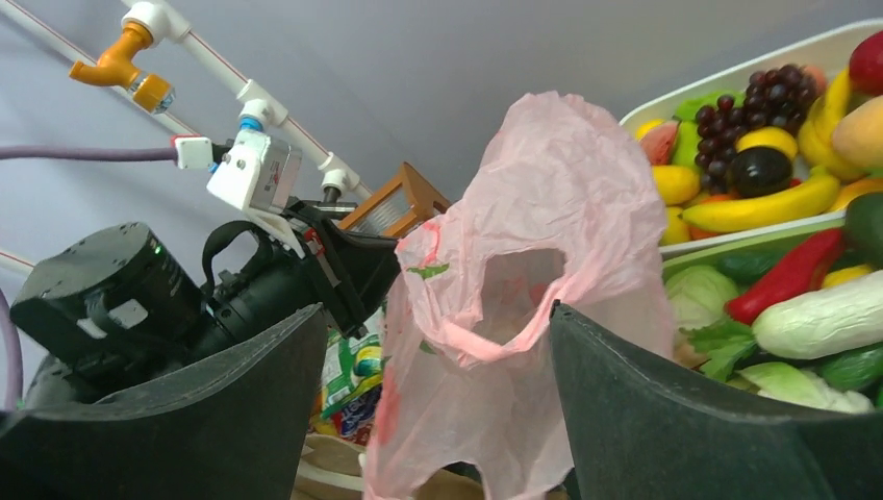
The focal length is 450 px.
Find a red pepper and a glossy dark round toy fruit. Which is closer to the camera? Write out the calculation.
Red pepper: pixel (796, 276), depth ~ 42.7 cm
Glossy dark round toy fruit: pixel (761, 169), depth ~ 49.9 cm
Compare the depths: 42.7 < 49.9
Answer: red pepper
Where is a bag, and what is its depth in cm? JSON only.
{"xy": [547, 236], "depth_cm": 28.0}
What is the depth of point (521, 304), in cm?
29.9
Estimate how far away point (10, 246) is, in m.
0.69
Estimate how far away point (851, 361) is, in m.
0.38
